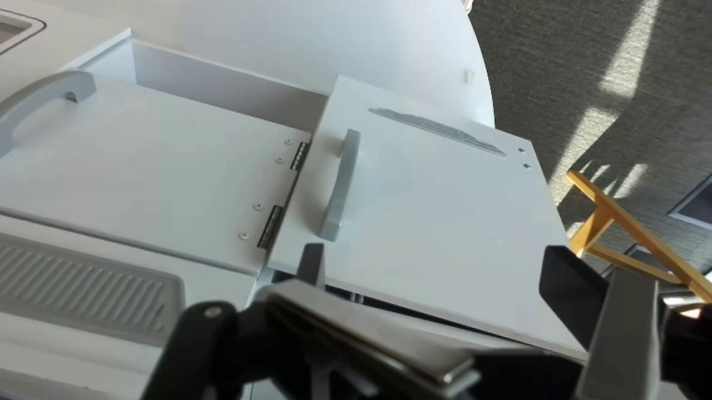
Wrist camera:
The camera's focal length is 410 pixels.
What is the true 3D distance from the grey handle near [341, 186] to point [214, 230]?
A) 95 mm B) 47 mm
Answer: A)
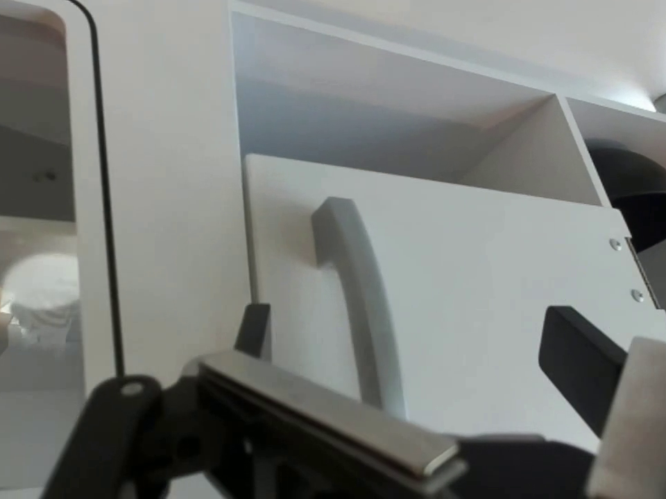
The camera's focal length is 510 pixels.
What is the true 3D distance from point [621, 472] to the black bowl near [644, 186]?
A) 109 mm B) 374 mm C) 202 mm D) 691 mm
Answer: B)
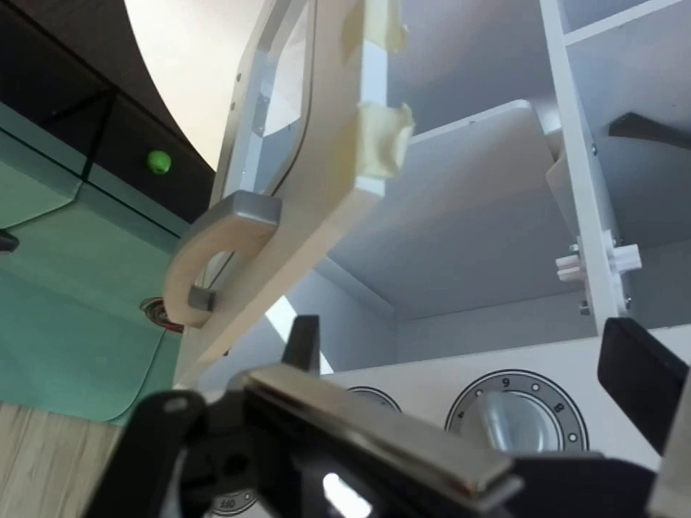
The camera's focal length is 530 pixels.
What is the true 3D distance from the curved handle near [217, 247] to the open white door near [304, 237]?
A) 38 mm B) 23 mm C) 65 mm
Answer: C)
